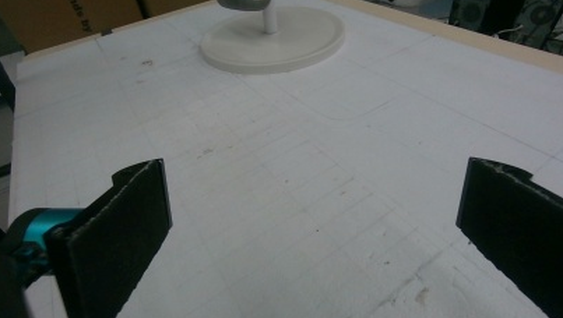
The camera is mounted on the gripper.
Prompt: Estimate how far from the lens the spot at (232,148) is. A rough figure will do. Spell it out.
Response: Twenty-eight centimetres

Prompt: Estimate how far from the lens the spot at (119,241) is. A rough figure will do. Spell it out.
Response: Seven centimetres

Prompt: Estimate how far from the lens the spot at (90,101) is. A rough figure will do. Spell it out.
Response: Thirty-seven centimetres

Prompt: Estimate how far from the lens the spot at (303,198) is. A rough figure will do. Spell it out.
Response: Twenty-three centimetres

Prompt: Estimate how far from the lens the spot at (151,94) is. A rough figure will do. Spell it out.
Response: Thirty-seven centimetres

